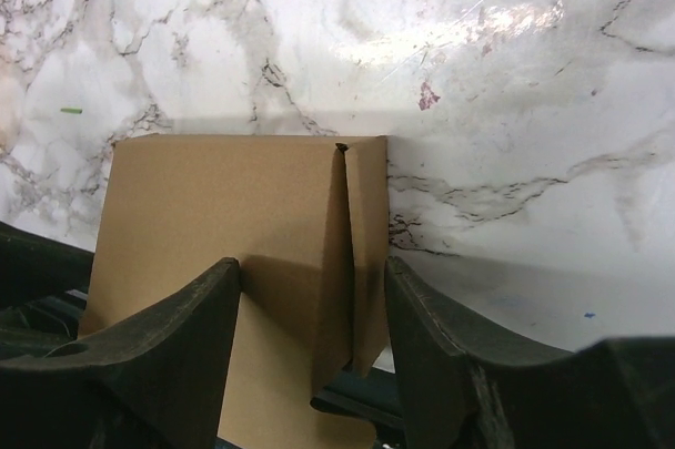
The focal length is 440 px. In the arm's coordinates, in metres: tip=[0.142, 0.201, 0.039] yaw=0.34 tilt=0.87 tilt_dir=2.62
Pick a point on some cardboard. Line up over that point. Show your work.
Cardboard: at (293, 205)
Spot straight below the gripper: (311, 268)
Gap right in the image: about -0.002 m
Gap up in the image: about 0.023 m
Image right, in the arm's axes = (cos(yaw), sin(yaw)) = (cos(0.34), sin(0.34)) = (0.943, 0.333)
Image up, in the arm's axes = (-sin(yaw), cos(yaw)) = (-0.333, 0.943)
Move = gap right * image right + gap up * image up = -0.002 * (0.943, 0.333) + 0.023 * (-0.333, 0.943) = (-0.010, 0.021) m
Target = tip + move = (0.142, 0.201) + (-0.010, 0.021) = (0.132, 0.222) m
Length of the move = sqrt((-0.010)^2 + 0.021^2) = 0.023 m
Lined up already (within 0.02 m)? 0.023 >= 0.02, so no
